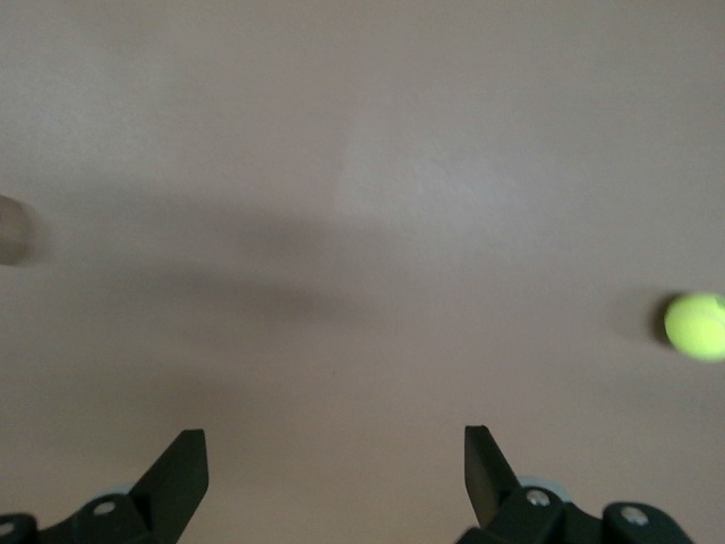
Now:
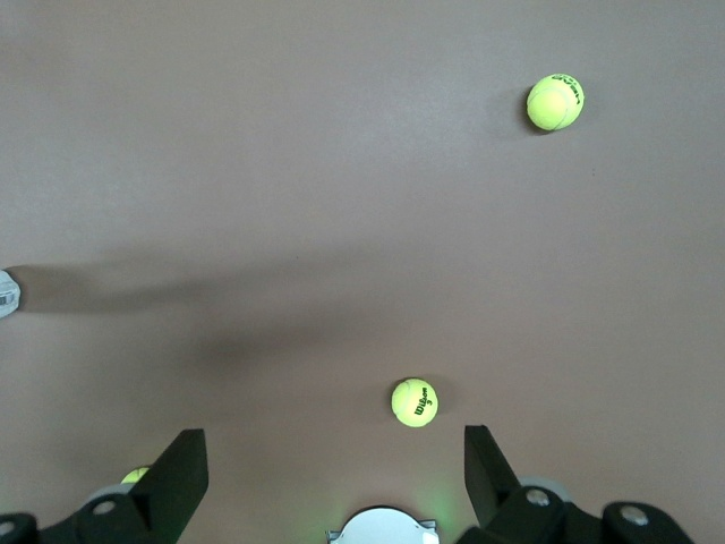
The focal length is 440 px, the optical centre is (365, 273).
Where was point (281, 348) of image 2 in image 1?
[269, 467]
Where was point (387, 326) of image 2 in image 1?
[405, 488]
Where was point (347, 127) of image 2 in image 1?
[456, 251]
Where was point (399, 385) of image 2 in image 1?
out of view
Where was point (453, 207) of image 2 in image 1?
[537, 386]
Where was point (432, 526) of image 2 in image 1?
out of view
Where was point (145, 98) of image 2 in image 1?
[231, 119]
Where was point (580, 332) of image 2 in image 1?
out of view
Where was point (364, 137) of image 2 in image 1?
[470, 270]
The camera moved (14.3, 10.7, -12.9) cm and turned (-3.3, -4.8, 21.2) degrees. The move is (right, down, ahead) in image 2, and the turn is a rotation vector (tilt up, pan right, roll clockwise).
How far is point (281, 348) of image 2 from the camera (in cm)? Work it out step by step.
Same point in image 1: (269, 467)
Lens distortion: small
Corrected for the turn = (269, 467) rotated by (3.3, 4.8, -21.2) degrees = (377, 451)
Parallax in y = 451 - 348 = 103 px
Pixels from centre = 451 - 273 = 178 px
Depth = (focal length * move down - pixels from centre * move ahead) / parallax = (440 * 10.7 - 178 * (-12.9)) / 103 = (4708 - (-2296.2)) / 103 = 7004.2 / 103 = 68.0 cm
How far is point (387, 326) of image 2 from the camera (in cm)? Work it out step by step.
Same point in image 1: (405, 488)
Lens distortion: small
Corrected for the turn = (405, 488) rotated by (3.3, 4.8, -21.2) degrees = (511, 426)
Parallax in x = 511 - 387 = 124 px
Pixels from centre = 511 - 365 = 146 px
Depth = (focal length * move right - pixels from centre * move ahead) / parallax = (440 * 14.3 - 146 * (-12.9)) / 124 = (6292 - (-1883.4)) / 124 = 8175.4 / 124 = 65.9 cm
